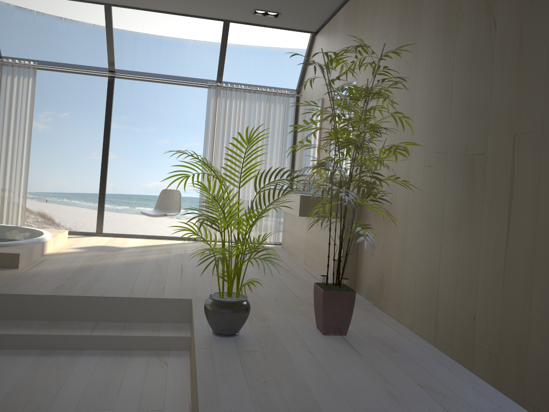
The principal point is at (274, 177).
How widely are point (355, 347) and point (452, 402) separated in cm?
67

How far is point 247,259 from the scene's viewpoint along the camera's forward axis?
2.60 meters

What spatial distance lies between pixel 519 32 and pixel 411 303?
170 cm

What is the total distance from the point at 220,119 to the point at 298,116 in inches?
42.6

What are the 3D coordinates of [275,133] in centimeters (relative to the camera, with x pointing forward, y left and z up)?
(641, -2, 59)

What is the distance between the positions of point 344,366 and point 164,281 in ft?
6.40

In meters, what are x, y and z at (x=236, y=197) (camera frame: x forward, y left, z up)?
(6.31, 0.50, -0.27)

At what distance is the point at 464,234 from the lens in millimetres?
2509

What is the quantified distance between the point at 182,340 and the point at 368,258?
156 cm

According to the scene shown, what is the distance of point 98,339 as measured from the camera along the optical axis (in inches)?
117

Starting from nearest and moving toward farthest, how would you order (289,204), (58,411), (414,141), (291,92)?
1. (58,411)
2. (414,141)
3. (289,204)
4. (291,92)

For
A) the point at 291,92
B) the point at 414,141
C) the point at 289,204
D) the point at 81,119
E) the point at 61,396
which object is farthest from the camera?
the point at 81,119

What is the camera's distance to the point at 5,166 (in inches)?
228

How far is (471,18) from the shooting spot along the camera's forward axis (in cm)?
260

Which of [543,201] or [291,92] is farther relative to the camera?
[291,92]

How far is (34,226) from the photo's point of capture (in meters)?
14.8

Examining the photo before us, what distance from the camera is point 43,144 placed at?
48.7 ft

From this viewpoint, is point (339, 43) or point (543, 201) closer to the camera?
point (543, 201)

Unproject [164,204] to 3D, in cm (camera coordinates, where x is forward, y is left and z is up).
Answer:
(594, 137, -33)

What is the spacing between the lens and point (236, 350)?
95.1 inches

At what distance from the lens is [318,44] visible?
5776 millimetres

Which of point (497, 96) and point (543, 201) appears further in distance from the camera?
point (497, 96)

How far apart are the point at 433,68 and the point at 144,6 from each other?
12.3 feet
